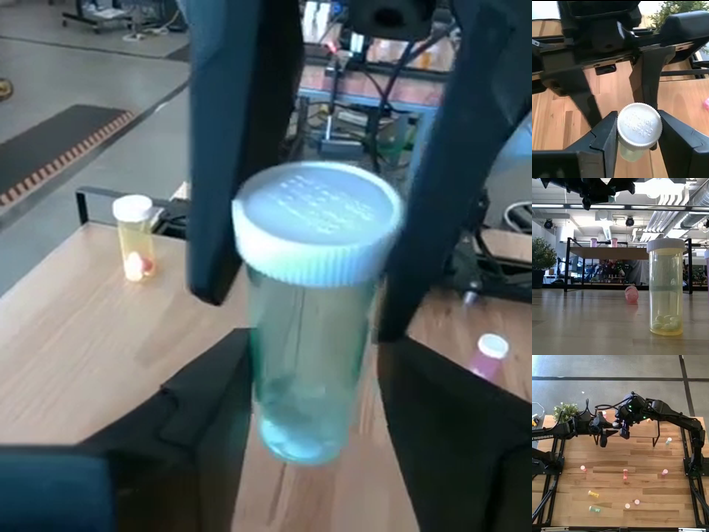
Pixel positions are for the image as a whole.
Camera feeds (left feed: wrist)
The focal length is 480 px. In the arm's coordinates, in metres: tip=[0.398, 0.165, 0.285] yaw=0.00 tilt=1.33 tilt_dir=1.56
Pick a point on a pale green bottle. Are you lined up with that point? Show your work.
Pale green bottle: pixel (314, 309)
Going straight down, the gripper lands at: (325, 353)
Offset right in the image ~ -0.005 m
Offset up in the image ~ -0.015 m, after correcting for the viewing angle (in raw pixels, the point is above the landing spot)
Image right, in the arm's axes = (cos(yaw), sin(yaw)) = (cos(0.00), sin(0.00)) = (1.000, 0.000)
Image up, in the arm's axes = (-sin(yaw), cos(yaw)) = (0.000, 1.000)
Move = offset right * image right + offset up * image up = -0.005 * (1.000, 0.000) + (-0.015) * (0.000, 1.000) = (-0.005, -0.015) m
Target = tip + move = (0.398, 0.165) + (-0.005, -0.015) = (0.393, 0.150) m
Distance to move = sqrt((-0.005)**2 + (-0.015)**2) = 0.016 m
Lined up (within 0.02 m)? 0.016 < 0.02, so yes
